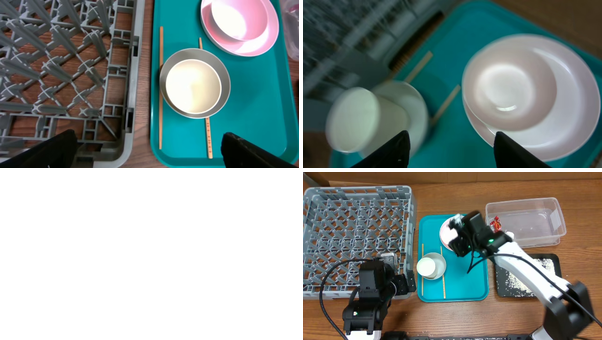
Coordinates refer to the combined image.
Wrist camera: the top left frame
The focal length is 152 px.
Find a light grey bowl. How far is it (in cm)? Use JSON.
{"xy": [225, 86], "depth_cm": 25.4}
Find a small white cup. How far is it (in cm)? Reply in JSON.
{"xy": [192, 86], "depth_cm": 21.5}
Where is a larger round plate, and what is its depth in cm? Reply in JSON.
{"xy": [261, 39], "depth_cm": 34.0}
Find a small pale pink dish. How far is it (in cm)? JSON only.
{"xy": [234, 18], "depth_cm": 34.6}
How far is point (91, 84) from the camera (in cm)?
27.8
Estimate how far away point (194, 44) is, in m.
0.323
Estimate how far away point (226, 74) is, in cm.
25.4
